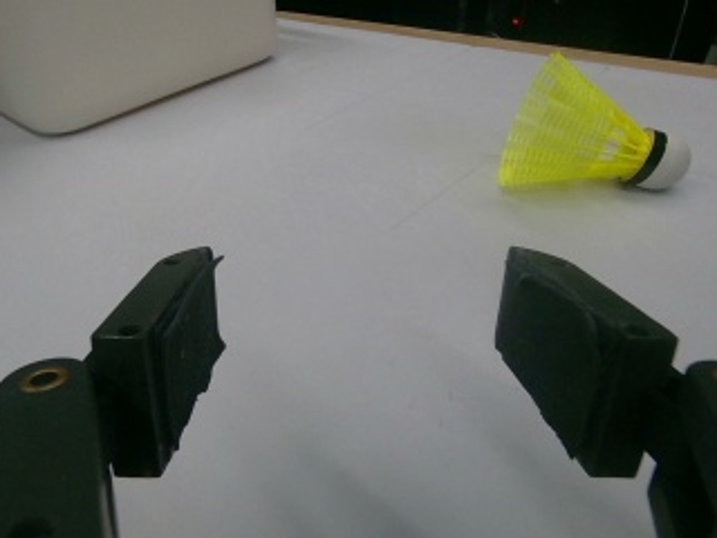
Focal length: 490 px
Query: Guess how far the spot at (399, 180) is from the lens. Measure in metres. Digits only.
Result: 0.268
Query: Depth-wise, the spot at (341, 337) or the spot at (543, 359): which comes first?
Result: spot at (543, 359)
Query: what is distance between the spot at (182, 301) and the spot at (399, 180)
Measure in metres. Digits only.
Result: 0.203
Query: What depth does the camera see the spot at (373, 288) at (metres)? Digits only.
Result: 0.200
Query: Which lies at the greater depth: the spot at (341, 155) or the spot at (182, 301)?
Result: spot at (341, 155)
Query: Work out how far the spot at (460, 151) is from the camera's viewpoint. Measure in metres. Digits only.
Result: 0.292
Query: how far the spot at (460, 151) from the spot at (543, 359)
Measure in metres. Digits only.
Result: 0.220
